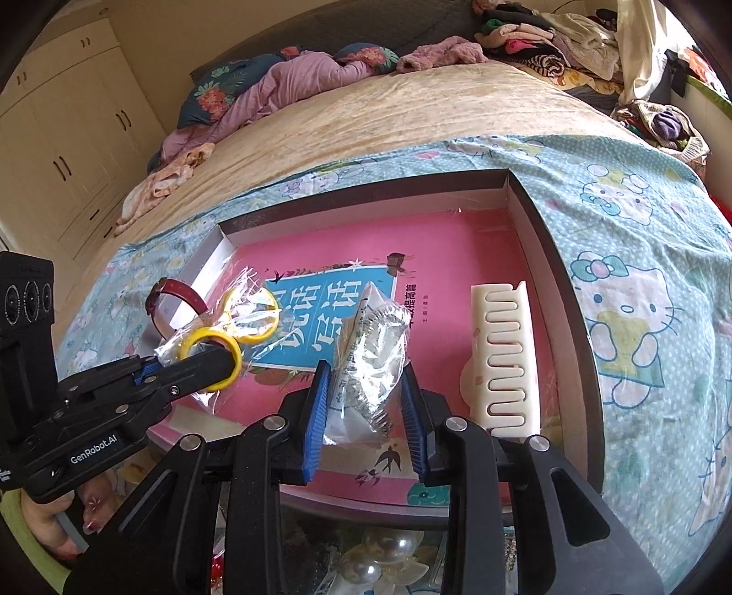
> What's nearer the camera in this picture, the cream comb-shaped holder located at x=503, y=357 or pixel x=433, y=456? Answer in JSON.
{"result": "pixel x=433, y=456"}
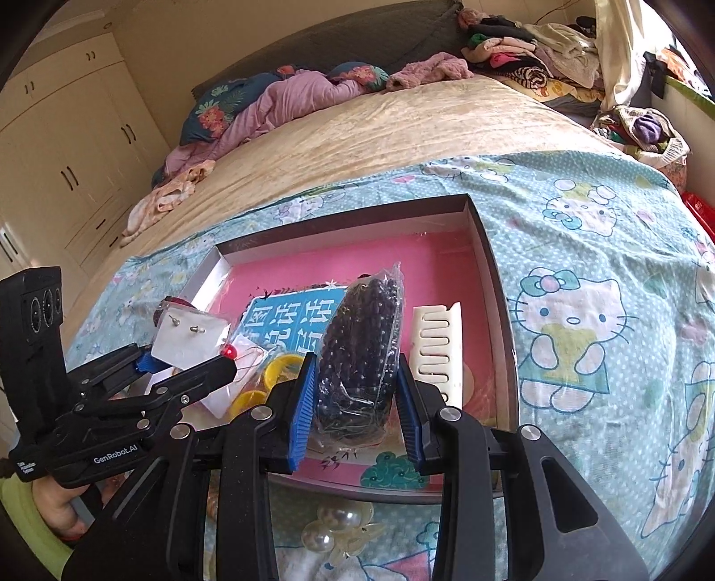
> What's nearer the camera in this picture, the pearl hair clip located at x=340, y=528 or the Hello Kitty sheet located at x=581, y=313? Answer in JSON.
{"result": "pearl hair clip"}
